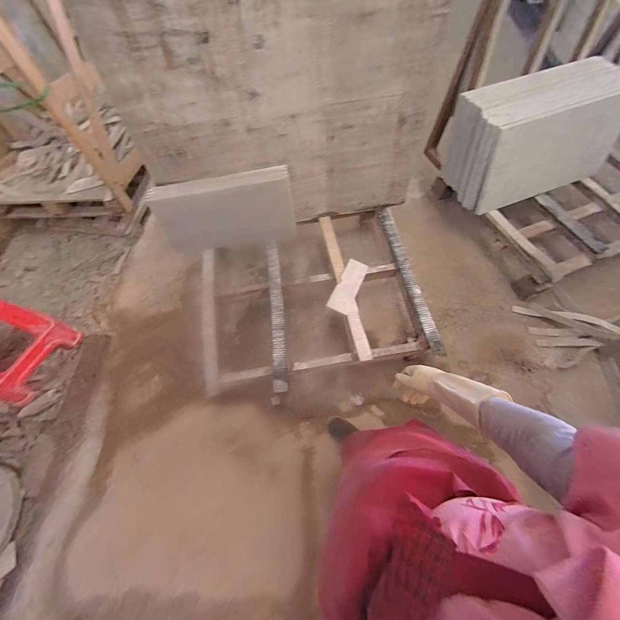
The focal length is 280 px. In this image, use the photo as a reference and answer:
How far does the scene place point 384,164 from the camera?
1.308 meters

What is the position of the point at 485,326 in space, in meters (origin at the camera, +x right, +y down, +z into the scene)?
(0.857, 0.079, 1.365)

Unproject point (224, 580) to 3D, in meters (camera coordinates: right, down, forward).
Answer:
(-0.306, 0.965, 0.997)

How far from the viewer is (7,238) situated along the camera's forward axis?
1593 mm

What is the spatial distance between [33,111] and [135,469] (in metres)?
2.025

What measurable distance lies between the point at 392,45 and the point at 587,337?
1458 mm

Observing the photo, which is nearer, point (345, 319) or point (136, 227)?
point (345, 319)

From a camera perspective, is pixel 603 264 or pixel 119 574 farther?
pixel 603 264

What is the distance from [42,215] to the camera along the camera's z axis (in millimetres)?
1532

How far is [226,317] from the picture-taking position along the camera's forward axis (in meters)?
1.327

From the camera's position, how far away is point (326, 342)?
4.530 ft

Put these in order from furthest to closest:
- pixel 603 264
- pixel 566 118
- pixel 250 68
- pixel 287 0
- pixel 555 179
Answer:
pixel 555 179
pixel 603 264
pixel 566 118
pixel 250 68
pixel 287 0

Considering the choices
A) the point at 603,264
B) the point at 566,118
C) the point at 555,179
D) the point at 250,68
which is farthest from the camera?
the point at 555,179

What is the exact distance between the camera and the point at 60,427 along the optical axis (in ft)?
3.904

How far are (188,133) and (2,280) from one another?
4.600 feet

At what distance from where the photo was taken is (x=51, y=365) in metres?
1.340

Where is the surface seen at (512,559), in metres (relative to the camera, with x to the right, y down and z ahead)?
(0.135, 0.165, 0.185)

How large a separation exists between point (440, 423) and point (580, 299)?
1.139 meters

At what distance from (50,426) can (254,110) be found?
1.541 meters

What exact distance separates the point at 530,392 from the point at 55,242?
2.661 metres

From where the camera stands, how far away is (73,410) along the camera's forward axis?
49.04 inches

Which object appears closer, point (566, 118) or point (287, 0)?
point (287, 0)

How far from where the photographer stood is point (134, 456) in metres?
1.200
